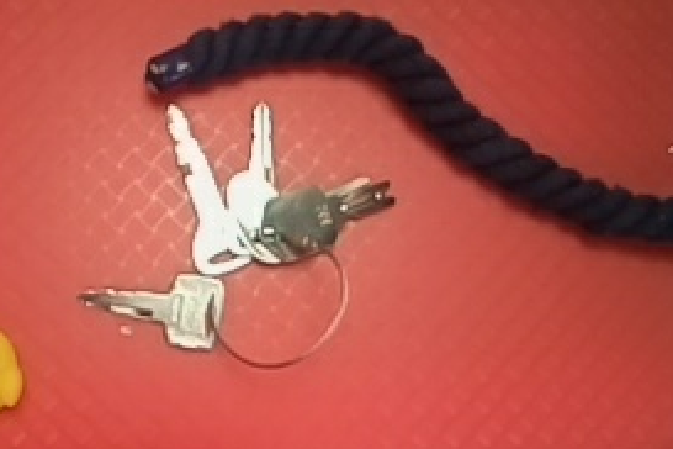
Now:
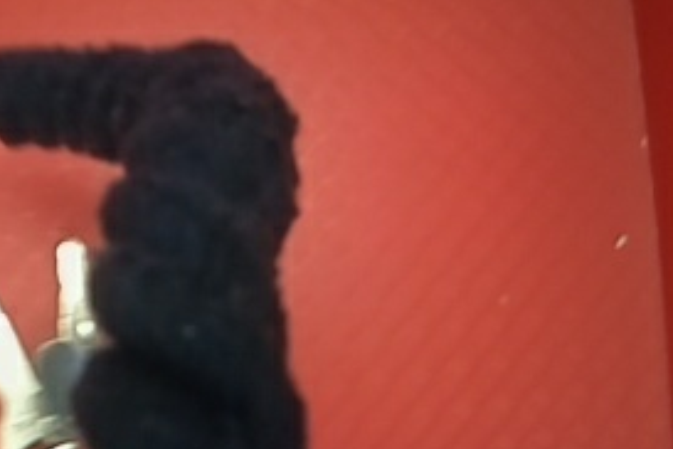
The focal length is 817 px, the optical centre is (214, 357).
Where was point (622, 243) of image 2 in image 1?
[672, 150]
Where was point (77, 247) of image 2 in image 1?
[265, 110]
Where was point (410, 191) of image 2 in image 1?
[514, 95]
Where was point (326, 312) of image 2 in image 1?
[447, 177]
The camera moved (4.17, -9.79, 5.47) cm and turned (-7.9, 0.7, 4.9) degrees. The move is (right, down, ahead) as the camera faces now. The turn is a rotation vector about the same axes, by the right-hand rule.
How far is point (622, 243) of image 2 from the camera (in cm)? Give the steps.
Match in image 1: (672, 150)
Lens distortion: too large to triangulate
Estimated depth ≈ 22.7 cm
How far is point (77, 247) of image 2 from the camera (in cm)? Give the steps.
Match in image 1: (265, 110)
Lens distortion: small
Corrected for the turn = (265, 110) rotated by (7.9, -0.7, -4.9) degrees = (230, -22)
Shift in y = -22 - 247 = -269 px
Pixels from centre = -22 - 357 = -379 px
Depth = (focal length * move down - pixels from centre * move ahead) / shift = (817 * (-9.79) - (-379) * 5.47) / (-269) = (-7998.43 - (-2073.13)) / (-269) = -5925.3 / (-269) = 22.0 cm
